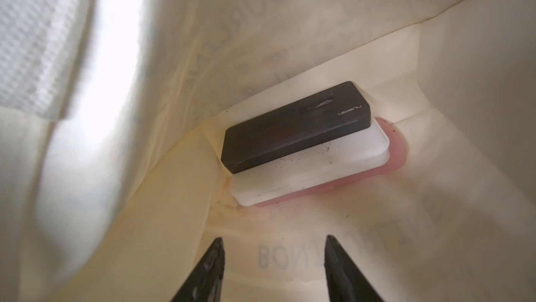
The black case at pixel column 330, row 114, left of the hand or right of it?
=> right
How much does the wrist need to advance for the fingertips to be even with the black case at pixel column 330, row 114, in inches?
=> 6.5 in
